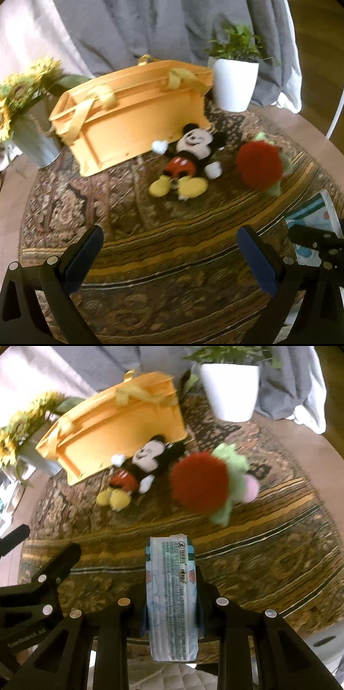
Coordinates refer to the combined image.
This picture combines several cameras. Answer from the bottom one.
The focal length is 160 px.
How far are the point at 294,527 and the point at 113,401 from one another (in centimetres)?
33.4

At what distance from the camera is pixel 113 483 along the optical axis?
24.8cm

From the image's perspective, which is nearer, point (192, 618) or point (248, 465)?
point (192, 618)

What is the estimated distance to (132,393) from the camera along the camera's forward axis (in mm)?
196

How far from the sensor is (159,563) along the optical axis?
8.2cm

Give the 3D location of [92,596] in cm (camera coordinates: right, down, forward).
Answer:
(-11.5, 11.2, 19.6)

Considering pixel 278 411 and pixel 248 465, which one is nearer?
pixel 248 465

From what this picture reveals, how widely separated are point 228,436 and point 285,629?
1.119 feet

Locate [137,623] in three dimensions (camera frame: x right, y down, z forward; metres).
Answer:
(-0.017, 0.049, 0.064)

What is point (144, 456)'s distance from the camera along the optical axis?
24.4 cm

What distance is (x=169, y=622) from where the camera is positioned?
0.235 feet

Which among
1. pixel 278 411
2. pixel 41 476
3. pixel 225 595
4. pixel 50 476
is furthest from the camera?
pixel 41 476

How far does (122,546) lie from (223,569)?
14.1 cm

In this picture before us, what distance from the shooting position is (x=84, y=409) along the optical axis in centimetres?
20.2

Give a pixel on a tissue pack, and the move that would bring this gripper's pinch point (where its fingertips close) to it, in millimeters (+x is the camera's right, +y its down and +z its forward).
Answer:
[171,599], offset (-2, -3, -51)

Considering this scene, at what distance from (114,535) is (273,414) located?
468 millimetres

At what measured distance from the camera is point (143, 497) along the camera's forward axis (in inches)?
10.30

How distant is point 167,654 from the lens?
65 mm
